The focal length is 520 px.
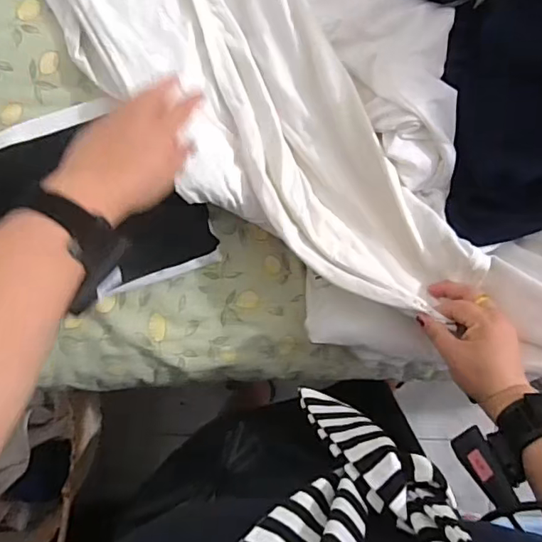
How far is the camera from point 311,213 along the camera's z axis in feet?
1.892

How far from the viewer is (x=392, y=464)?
262 millimetres

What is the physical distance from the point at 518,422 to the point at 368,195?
10.39 inches

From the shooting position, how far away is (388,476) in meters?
0.260

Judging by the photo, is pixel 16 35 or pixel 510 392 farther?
pixel 16 35

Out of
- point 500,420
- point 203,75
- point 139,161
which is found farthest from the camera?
point 203,75

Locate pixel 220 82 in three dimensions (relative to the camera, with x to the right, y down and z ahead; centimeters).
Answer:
(-5.9, -22.5, 59.8)

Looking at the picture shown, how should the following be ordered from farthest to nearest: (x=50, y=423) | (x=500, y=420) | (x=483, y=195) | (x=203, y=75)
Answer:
1. (x=50, y=423)
2. (x=203, y=75)
3. (x=483, y=195)
4. (x=500, y=420)

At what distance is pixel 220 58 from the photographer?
0.595 meters

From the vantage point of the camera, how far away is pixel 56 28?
59.3 cm

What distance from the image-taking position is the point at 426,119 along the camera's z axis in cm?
51.7

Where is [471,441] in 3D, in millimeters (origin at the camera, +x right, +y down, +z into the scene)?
(183, 151, 479)

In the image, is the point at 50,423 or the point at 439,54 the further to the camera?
the point at 50,423

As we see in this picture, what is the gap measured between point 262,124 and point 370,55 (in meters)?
0.150

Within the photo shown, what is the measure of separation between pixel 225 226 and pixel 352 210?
0.162 meters

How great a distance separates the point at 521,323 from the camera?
0.525 meters

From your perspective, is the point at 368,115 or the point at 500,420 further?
the point at 368,115

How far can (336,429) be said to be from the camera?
0.983 ft

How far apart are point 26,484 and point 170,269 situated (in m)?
0.547

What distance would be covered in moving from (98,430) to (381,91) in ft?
2.528

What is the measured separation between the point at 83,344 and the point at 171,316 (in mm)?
102

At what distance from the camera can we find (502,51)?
48.4 centimetres

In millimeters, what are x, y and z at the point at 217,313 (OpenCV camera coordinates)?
(-62, 47, 650)
